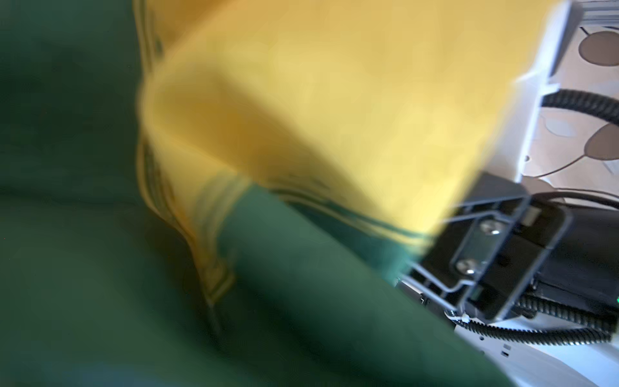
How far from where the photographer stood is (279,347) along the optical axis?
0.208 feet

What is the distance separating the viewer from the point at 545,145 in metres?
0.591

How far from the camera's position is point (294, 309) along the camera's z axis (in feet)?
0.210

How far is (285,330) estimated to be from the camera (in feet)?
0.215

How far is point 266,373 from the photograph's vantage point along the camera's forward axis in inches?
2.31

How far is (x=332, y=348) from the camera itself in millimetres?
61

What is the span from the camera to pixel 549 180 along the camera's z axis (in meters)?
0.578

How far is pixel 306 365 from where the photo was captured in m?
0.061
